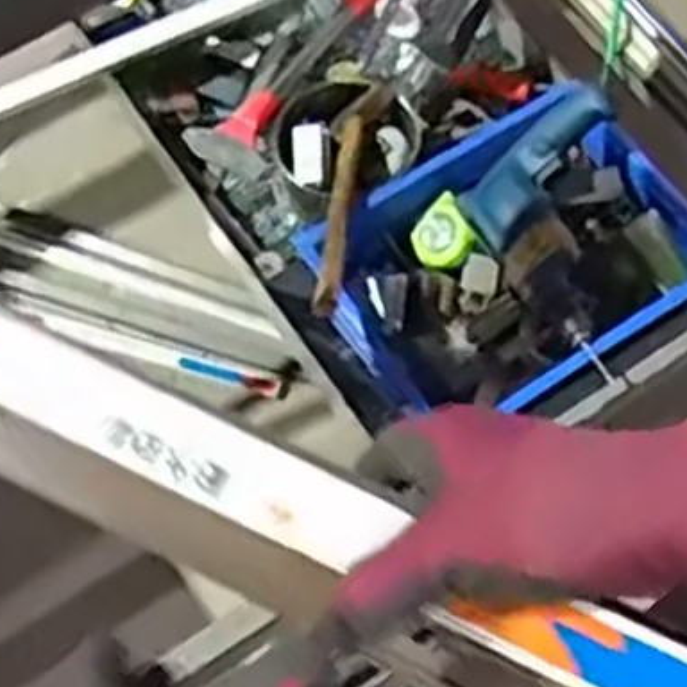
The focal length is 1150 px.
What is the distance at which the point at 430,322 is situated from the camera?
111.7 centimetres

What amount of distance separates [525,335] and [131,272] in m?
0.898

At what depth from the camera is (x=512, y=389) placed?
105.7cm

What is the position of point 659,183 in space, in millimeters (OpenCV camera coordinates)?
(309, -157, 1114)

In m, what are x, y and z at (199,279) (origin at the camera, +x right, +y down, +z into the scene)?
(-0.216, -0.094, 1.793)

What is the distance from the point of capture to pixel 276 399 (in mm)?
1687

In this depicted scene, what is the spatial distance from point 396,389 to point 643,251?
27.5 cm

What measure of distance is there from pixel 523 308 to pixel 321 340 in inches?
7.84

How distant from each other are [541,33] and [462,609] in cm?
96.6

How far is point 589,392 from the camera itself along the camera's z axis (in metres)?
1.048

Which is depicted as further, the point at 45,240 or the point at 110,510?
the point at 45,240

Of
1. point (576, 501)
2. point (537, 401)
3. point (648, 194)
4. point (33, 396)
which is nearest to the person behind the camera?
point (576, 501)

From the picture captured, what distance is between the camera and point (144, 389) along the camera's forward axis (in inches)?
18.26

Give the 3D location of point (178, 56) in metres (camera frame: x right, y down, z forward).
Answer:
(-0.178, -0.313, 1.321)

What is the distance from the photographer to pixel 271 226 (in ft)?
4.110

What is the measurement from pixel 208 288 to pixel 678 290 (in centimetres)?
89.4

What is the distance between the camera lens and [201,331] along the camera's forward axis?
5.748 feet

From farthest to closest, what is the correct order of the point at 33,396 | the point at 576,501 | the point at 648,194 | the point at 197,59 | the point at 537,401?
the point at 197,59, the point at 648,194, the point at 537,401, the point at 33,396, the point at 576,501

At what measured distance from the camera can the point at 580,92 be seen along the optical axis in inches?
42.79

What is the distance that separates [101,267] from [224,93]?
59.5 centimetres

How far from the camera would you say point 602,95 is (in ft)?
3.539

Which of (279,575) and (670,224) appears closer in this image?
(279,575)

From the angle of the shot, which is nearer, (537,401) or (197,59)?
(537,401)
